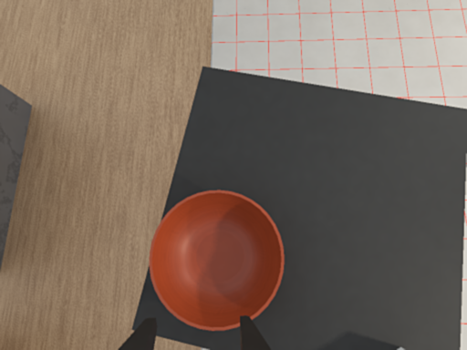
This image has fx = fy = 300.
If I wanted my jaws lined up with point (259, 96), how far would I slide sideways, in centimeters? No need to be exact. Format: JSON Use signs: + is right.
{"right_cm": 6}
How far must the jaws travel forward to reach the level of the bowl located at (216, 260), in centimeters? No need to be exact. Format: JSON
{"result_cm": 21}
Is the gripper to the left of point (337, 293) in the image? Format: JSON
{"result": true}
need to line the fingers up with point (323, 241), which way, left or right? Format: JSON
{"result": "right"}
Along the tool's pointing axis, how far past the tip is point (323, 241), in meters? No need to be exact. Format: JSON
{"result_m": 0.22}
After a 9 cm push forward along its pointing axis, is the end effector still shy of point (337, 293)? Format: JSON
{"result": true}
